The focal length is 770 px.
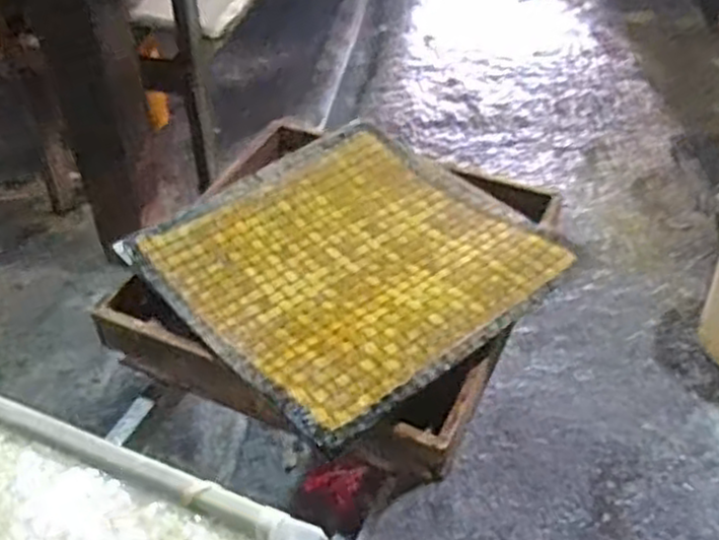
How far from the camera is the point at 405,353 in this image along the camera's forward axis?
38.47 inches

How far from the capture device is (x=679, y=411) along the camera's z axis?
1762mm

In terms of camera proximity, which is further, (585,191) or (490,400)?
(585,191)

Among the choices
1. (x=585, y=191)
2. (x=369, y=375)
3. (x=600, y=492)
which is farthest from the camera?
(x=585, y=191)

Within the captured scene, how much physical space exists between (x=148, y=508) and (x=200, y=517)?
0.037m

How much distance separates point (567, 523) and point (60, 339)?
4.242ft

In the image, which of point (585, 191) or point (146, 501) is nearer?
point (146, 501)

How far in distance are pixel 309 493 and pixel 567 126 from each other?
161.8cm

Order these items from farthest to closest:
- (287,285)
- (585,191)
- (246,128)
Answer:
(246,128) → (585,191) → (287,285)

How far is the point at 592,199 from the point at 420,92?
2.584ft

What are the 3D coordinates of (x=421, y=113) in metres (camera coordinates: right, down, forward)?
(0.213, -0.541, 2.667)

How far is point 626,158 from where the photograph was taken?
98.62 inches

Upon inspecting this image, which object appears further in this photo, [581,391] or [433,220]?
[581,391]

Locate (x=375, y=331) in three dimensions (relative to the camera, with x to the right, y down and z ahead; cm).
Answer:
(2.1, 8.1, 101.3)

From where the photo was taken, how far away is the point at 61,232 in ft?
7.363

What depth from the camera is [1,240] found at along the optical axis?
2.162m

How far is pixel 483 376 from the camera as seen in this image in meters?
1.009

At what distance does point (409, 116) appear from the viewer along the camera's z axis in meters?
2.655

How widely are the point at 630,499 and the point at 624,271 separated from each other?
70.2cm

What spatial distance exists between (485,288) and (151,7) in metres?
1.218

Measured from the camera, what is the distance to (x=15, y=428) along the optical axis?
1.885 feet

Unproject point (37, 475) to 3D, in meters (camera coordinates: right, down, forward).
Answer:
(-0.234, 0.149, 0.553)

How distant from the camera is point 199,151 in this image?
1.998m
